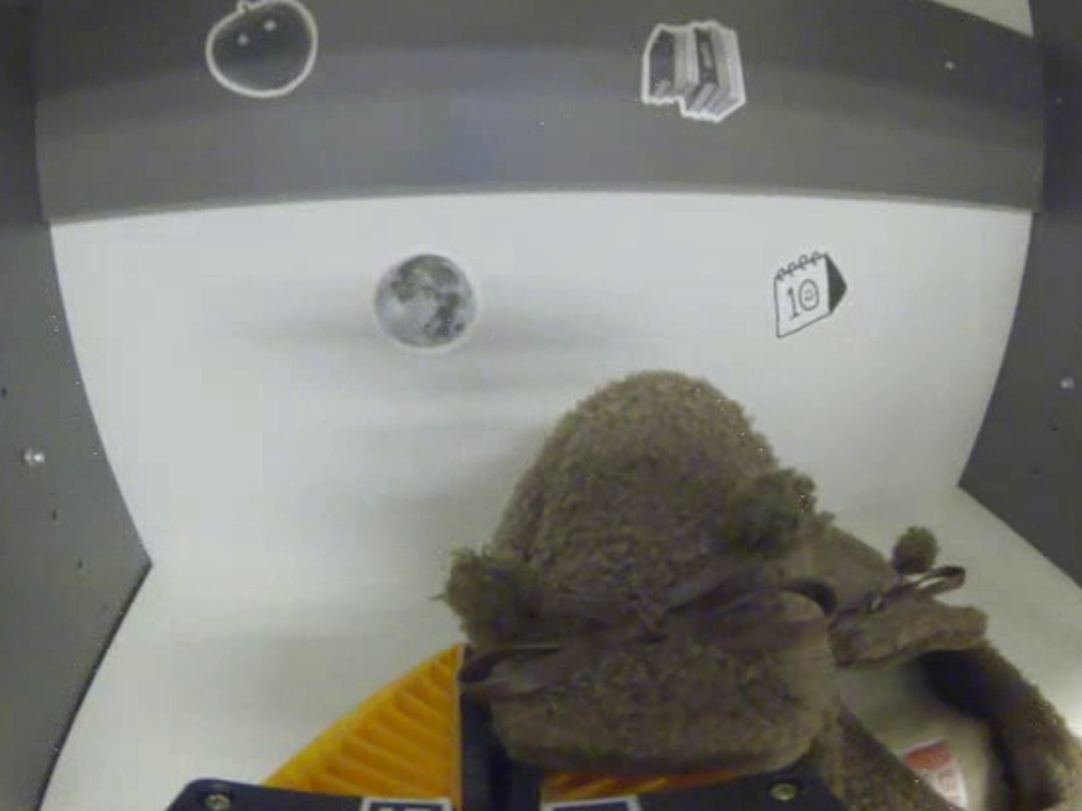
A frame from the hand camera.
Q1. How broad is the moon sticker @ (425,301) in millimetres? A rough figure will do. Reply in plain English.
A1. The physical width of the moon sticker @ (425,301) comes out to 39 millimeters.

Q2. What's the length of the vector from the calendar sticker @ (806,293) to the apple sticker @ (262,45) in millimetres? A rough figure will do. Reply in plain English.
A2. Going straight from the calendar sticker @ (806,293) to the apple sticker @ (262,45) covers 253 millimeters.

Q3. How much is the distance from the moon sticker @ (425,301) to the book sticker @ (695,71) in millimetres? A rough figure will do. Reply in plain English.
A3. Taking depth into account, the moon sticker @ (425,301) and the book sticker @ (695,71) are 148 millimeters apart.

